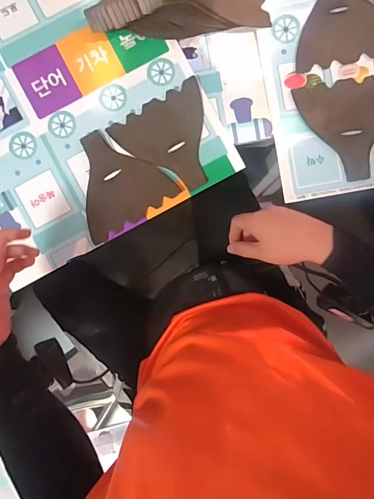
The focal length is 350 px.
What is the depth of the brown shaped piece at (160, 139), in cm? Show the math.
Edges: (109, 135), (197, 82)
Actual size ≈ 14.9 cm
Apparent size = sqrt((197 - 109)^2 + (135 - 82)^2) = 103 px
Depth = focal length * actual size / apparent size = 350 * 14.9 / 103 = 50.6 cm
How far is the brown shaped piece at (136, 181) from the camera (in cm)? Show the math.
Edges: (91, 238), (178, 185)
Actual size ≈ 14.9 cm
Apparent size = sqrt((178 - 91)^2 + (238 - 185)^2) = 102 px
Depth = focal length * actual size / apparent size = 350 * 14.9 / 102 = 51.1 cm
